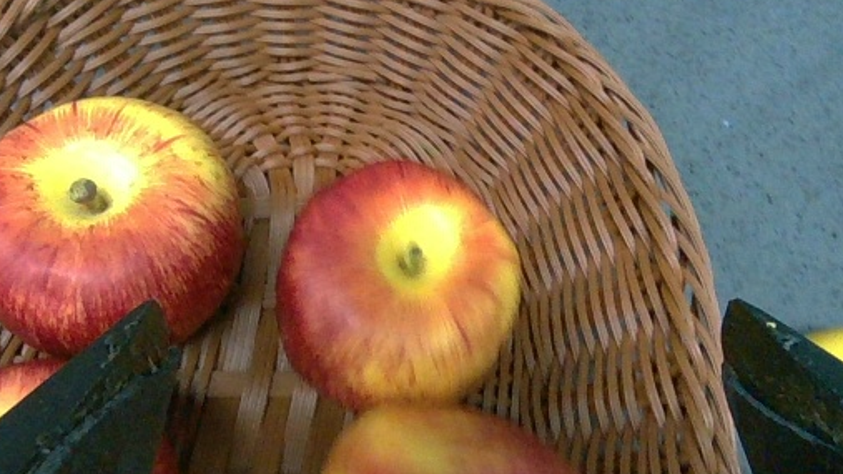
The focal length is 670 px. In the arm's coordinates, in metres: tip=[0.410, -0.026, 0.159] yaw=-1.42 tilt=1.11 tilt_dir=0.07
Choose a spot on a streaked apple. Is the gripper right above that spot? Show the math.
Streaked apple: at (102, 207)
Spot straight below the gripper: (357, 417)
Gap right in the image ≈ -0.068 m
Gap up in the image ≈ 0.046 m
Image right, in the arm's axes = (cos(yaw), sin(yaw)) = (cos(-1.42), sin(-1.42)) = (0.150, -0.989)
Image up, in the arm's axes = (-sin(yaw), cos(yaw)) = (0.989, 0.150)
Move = gap right * image right + gap up * image up = -0.068 * (0.150, -0.989) + 0.046 * (0.989, 0.150) = (0.035, 0.074) m
Target = tip + move = (0.410, -0.026) + (0.035, 0.074) = (0.445, 0.048) m
Length of the move = sqrt(0.035^2 + 0.074^2) = 0.082 m
Lined up (within 0.02 m)? 0.082 >= 0.02, so no
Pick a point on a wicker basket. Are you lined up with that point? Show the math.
Wicker basket: at (331, 44)
Spot straight below the gripper: (357, 417)
Gap right in the image ≈ -0.010 m
Gap up in the image ≈ 0.147 m
Image right, in the arm's axes = (cos(yaw), sin(yaw)) = (cos(-1.42), sin(-1.42)) = (0.150, -0.989)
Image up, in the arm's axes = (-sin(yaw), cos(yaw)) = (0.989, 0.150)
Move = gap right * image right + gap up * image up = -0.010 * (0.150, -0.989) + 0.147 * (0.989, 0.150) = (0.144, 0.032) m
Target = tip + move = (0.410, -0.026) + (0.144, 0.032) = (0.554, 0.006) m
Length of the move = sqrt(0.144^2 + 0.032^2) = 0.148 m
Lined up (within 0.02 m)? 0.148 >= 0.02, so no
